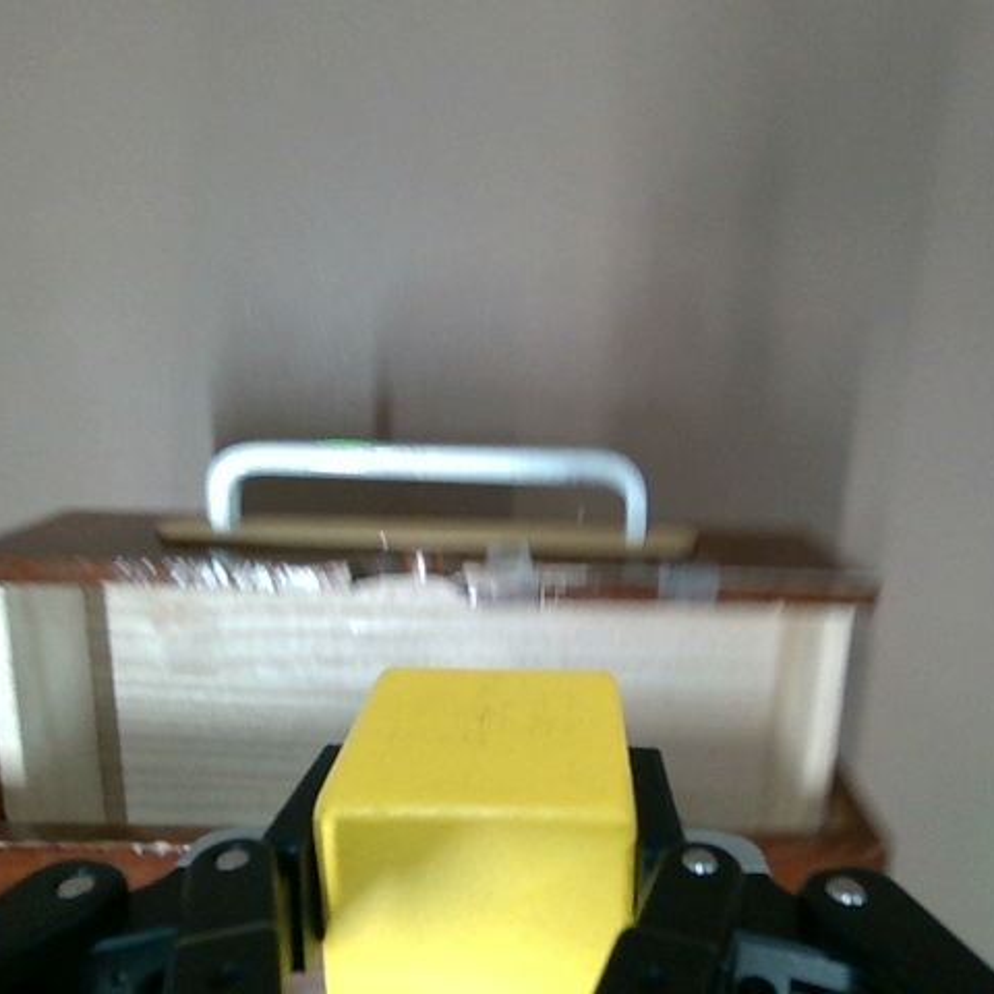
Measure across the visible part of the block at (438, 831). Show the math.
Actual span ≈ 4.9 cm
Opposite edges: (317, 831), (634, 831)
Span in the image = 634 − 317 = 317 px
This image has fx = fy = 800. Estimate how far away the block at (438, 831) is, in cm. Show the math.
Depth = focal length × actual span / span in the image = 800 × 4.9 / 317 = 12.4 cm
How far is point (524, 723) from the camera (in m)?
0.15
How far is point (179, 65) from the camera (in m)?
0.41
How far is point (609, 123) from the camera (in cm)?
41.5
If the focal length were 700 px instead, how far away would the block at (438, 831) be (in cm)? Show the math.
Depth = focal length × actual span / span in the image = 700 × 4.9 / 317 = 10.8 cm
